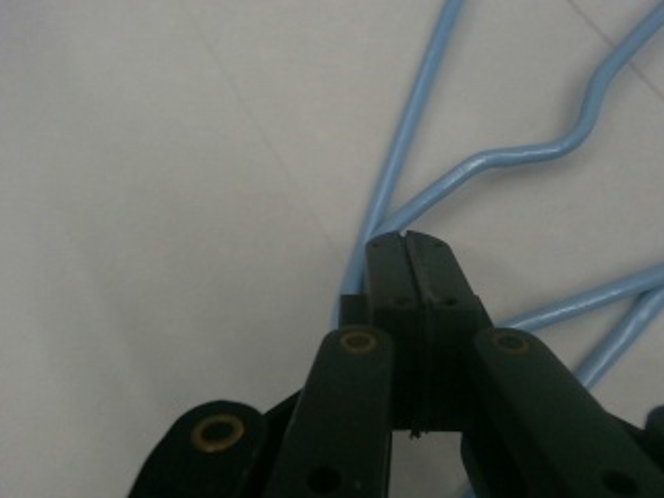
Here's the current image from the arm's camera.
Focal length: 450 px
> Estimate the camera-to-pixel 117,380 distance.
Pixel 117,380 sits about 0.124 m away.
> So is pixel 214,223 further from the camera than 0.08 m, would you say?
yes
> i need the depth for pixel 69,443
It's 0.123 m away.
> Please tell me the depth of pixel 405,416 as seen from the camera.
Roughly 0.074 m.
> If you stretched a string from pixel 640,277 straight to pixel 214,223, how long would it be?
Best guess: 0.109 m.
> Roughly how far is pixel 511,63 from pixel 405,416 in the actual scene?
Just about 0.098 m.
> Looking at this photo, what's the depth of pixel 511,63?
About 0.120 m.
